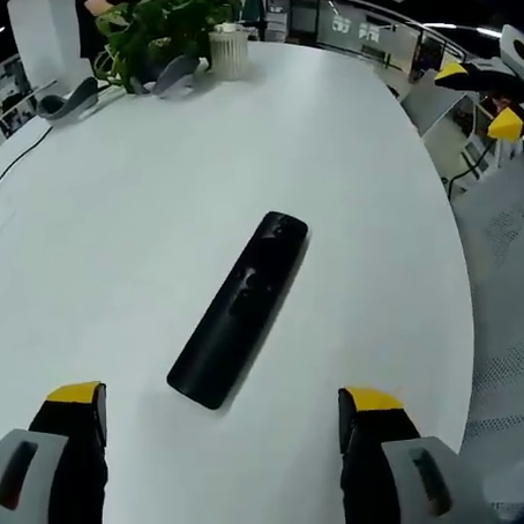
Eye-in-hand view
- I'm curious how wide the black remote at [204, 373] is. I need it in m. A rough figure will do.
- approximately 0.04 meters
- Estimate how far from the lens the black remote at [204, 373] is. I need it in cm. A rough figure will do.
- approximately 13 centimeters
